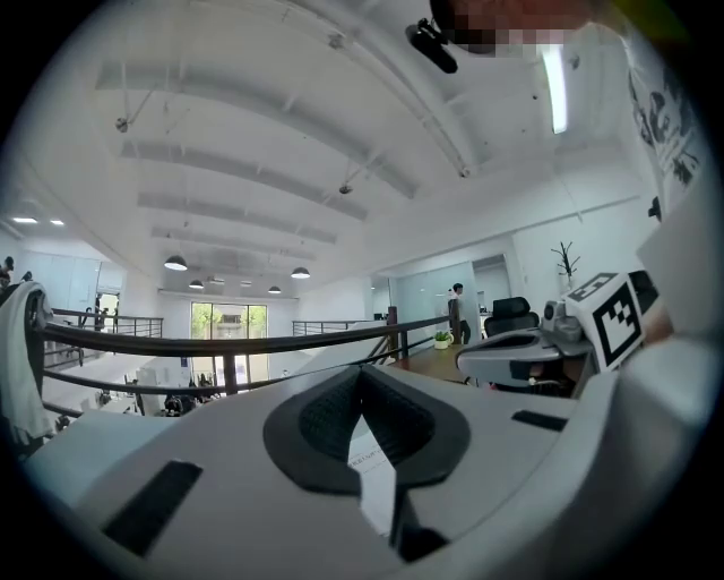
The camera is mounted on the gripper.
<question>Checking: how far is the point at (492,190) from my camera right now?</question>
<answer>229 centimeters</answer>
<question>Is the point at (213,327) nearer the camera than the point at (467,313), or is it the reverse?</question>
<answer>the point at (467,313)</answer>
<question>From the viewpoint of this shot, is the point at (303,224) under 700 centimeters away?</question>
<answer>yes</answer>
